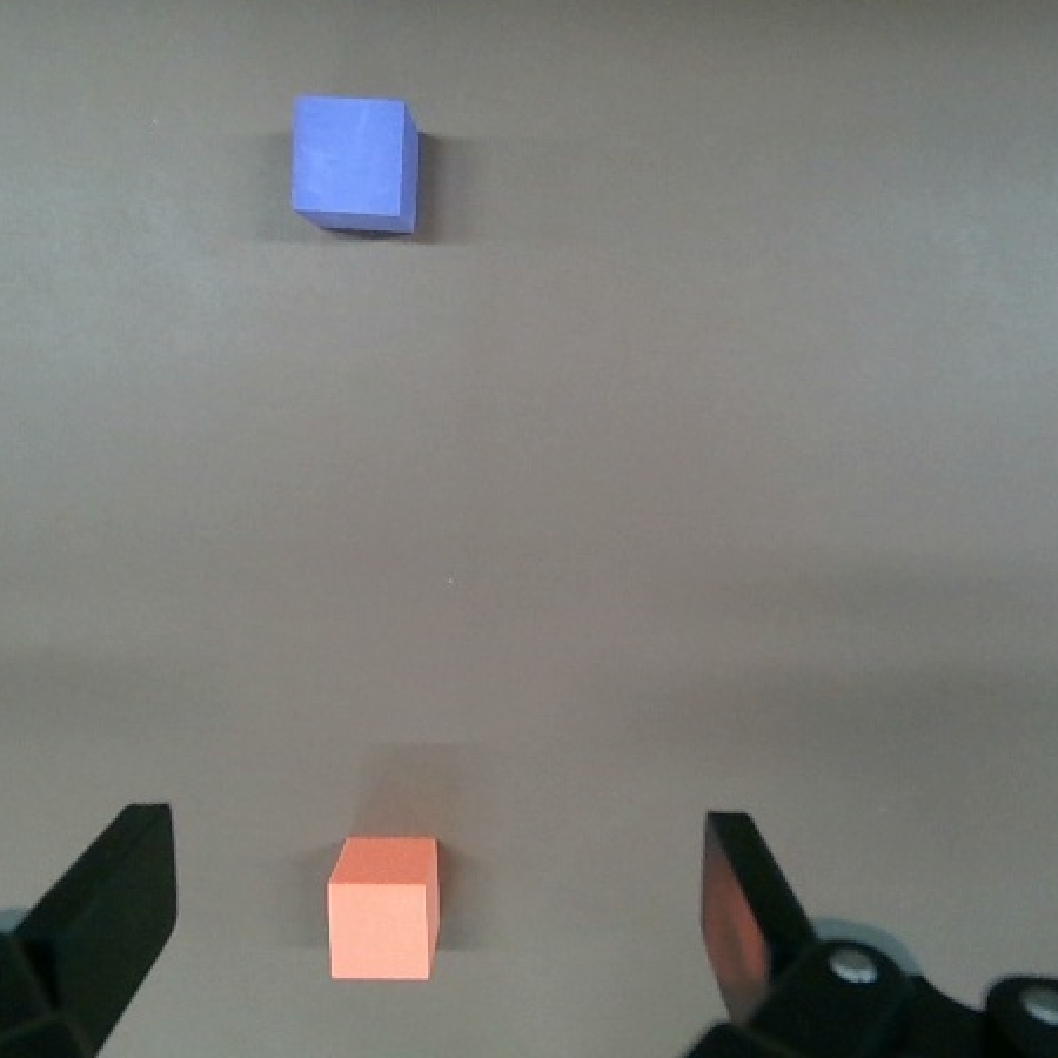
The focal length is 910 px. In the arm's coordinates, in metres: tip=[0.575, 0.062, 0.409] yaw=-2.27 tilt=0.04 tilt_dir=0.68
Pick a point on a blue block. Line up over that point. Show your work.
Blue block: at (351, 142)
Going straight down, the gripper lands at: (507, 521)
Offset right in the image ≈ -0.079 m
Offset up in the image ≈ 0.214 m
Image right, in the arm's axes = (cos(yaw), sin(yaw)) = (cos(-2.27), sin(-2.27)) = (-0.644, -0.765)
Image up, in the arm's axes = (-sin(yaw), cos(yaw)) = (0.765, -0.644)
Move = offset right × image right + offset up × image up = -0.079 × (-0.644, -0.765) + 0.214 × (0.765, -0.644) = (0.215, -0.077) m
Target = tip + move = (0.575, 0.062) + (0.215, -0.077) = (0.790, -0.015) m
Distance to move = √(0.215² + (-0.077)²) = 0.228 m
Already lined up (within 0.02 m)? 0.228 ≥ 0.02, so no
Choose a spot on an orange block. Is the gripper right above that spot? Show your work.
Orange block: at (384, 882)
Going straight down, the gripper lands at: (507, 521)
Offset right in the image ≈ -0.076 m
Offset up in the image ≈ -0.214 m
Image right, in the arm's axes = (cos(yaw), sin(yaw)) = (cos(-2.27), sin(-2.27)) = (-0.644, -0.765)
Image up, in the arm's axes = (-sin(yaw), cos(yaw)) = (0.765, -0.644)
Move = offset right × image right + offset up × image up = -0.076 × (-0.644, -0.765) + (-0.214) × (0.765, -0.644) = (-0.115, 0.196) m
Target = tip + move = (0.575, 0.062) + (-0.115, 0.196) = (0.460, 0.258) m
Distance to move = √((-0.115)² + 0.196²) = 0.227 m
Lined up (within 0.02 m)? 0.227 ≥ 0.02, so no
